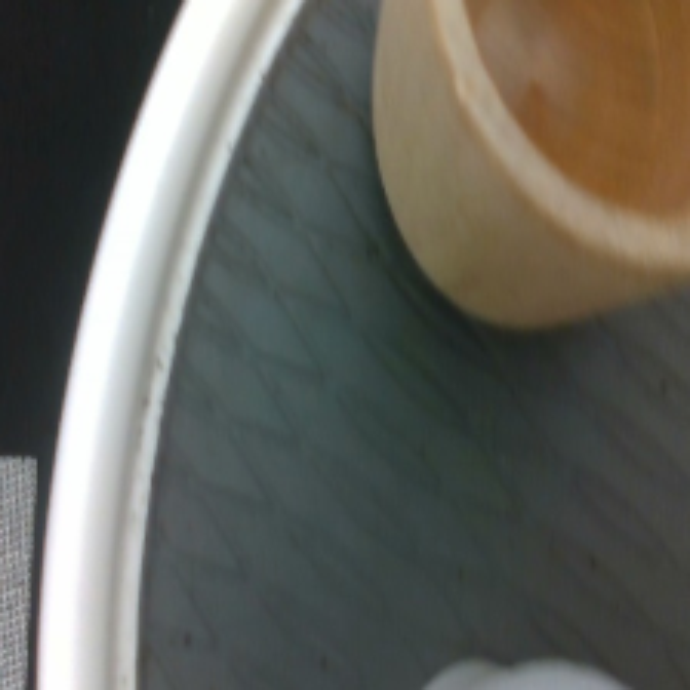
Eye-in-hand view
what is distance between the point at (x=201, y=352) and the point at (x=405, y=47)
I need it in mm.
About 64 millimeters apart.
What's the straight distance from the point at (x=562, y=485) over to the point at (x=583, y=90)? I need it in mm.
Looks like 53 millimeters.
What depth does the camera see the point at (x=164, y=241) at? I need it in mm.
144 millimeters from the camera.
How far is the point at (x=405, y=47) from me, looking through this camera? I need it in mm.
Roughly 108 millimeters.
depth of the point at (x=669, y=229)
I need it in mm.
Depth: 94 millimeters.
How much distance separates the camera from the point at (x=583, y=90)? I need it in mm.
It's 150 millimeters away.
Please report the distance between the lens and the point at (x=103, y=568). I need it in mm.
141 millimeters or so.
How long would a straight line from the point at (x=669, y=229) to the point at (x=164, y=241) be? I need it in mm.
It comes to 90 millimeters.
